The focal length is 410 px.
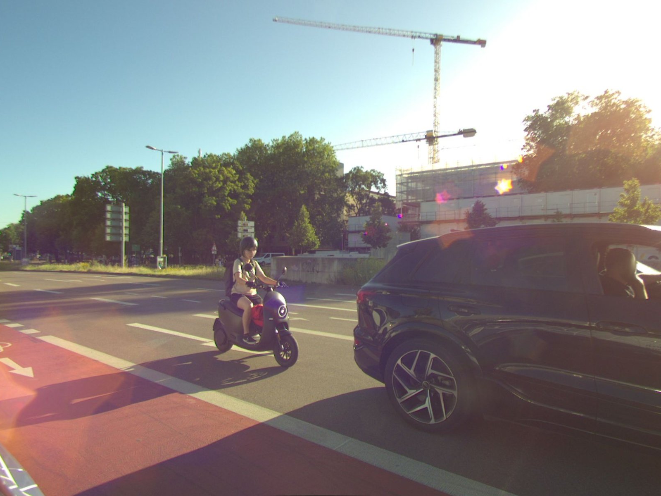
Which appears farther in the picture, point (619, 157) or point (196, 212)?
point (196, 212)

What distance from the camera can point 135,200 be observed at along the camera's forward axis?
74185 mm

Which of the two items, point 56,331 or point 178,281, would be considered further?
point 178,281

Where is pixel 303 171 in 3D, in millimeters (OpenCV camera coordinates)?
(-5244, -14264, 78599)

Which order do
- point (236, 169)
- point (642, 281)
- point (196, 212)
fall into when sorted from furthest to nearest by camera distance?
point (236, 169)
point (196, 212)
point (642, 281)

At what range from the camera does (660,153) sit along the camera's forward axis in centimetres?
4561

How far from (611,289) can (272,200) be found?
7362 centimetres

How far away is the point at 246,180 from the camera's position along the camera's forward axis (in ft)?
221

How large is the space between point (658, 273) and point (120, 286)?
20.1m

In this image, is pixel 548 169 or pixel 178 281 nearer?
pixel 178 281

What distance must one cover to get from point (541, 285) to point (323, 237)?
7477cm

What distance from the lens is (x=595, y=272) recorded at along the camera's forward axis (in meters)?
2.90

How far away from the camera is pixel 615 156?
47182mm

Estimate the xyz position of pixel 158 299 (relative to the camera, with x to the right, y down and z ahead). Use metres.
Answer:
(-5.70, 1.64, 13.48)

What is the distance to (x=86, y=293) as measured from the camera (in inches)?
615

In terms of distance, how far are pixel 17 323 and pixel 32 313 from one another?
1562 mm

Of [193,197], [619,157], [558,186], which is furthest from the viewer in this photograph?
[193,197]

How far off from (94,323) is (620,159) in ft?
188

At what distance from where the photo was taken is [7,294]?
15524mm

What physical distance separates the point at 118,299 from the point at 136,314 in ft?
13.9

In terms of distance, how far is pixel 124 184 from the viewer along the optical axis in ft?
240

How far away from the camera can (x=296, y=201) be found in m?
79.6

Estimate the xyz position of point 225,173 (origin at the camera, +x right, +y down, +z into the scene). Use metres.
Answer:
(-16.66, -11.47, 64.79)
